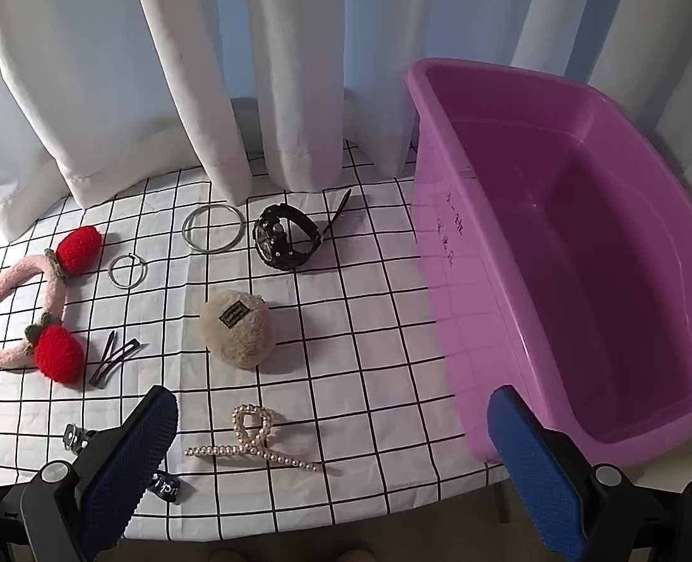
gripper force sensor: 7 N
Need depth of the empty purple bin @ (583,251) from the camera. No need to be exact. roughly 41 centimetres
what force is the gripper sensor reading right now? 7 N
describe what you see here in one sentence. a robot gripper hovers over a table with a checked cloth, where a watch, bangles and hair accessories are laid out beside a purple bin, with curtains behind.
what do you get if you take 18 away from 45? 27
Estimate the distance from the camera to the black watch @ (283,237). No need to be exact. roughly 38 centimetres
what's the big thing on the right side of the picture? it's an empty purple plastic bin.
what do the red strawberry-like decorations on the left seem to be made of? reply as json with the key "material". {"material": "knitted yarn"}
